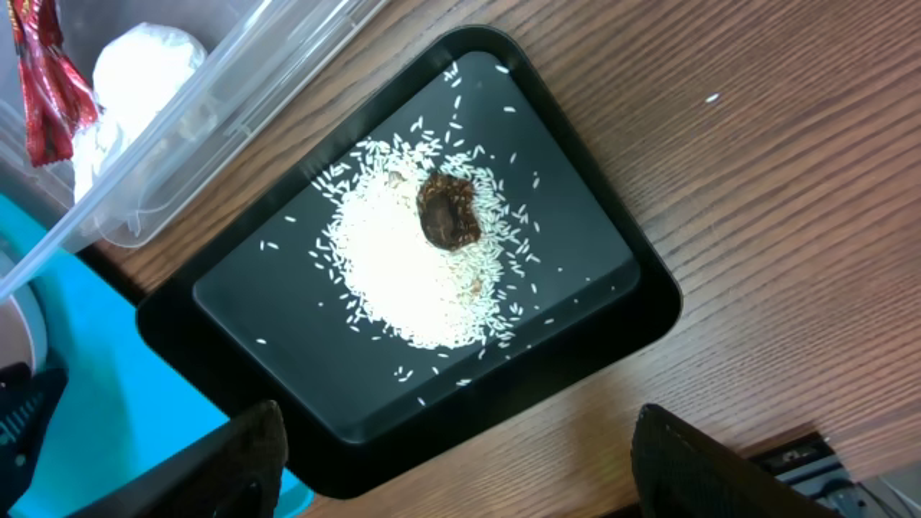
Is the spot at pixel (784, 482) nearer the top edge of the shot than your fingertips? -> no
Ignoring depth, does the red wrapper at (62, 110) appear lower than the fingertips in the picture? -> no
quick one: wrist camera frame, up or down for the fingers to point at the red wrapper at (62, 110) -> up
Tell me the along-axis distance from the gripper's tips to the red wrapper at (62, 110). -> 17.2 cm
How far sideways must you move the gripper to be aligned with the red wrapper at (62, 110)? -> 20.2 cm left
